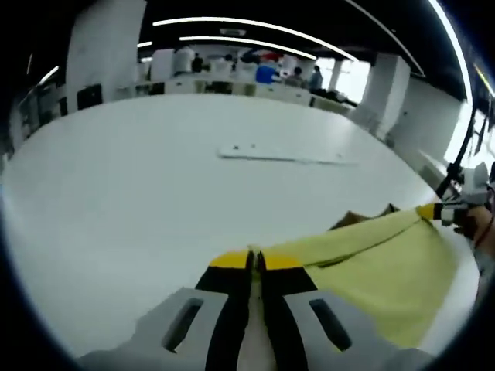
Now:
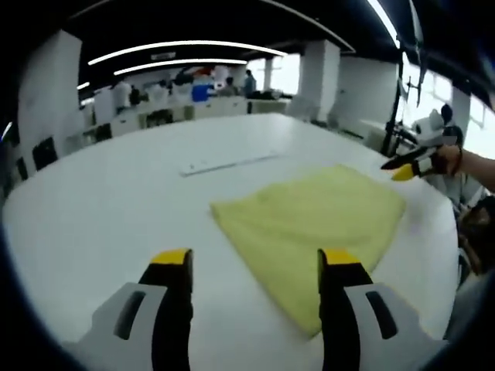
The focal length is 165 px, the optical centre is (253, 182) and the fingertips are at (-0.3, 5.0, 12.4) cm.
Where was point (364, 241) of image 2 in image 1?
[415, 320]
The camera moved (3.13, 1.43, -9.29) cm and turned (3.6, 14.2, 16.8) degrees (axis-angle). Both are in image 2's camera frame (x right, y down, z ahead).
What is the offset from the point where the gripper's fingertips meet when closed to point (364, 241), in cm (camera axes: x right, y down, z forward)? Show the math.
In image 1: (415, 320)
Lens distortion: too large to triangulate
Estimated depth ≈ 19.5 cm
Right of the camera ≈ 16.8 cm
Down from the camera ≈ 8.9 cm
Offset = (right, down, depth) − fingertips = (16.8, 8.9, 19.5) − (-0.3, 5.0, 12.4) = (17.1, 3.9, 7.1) cm
Is that point where the fingertips would close? no
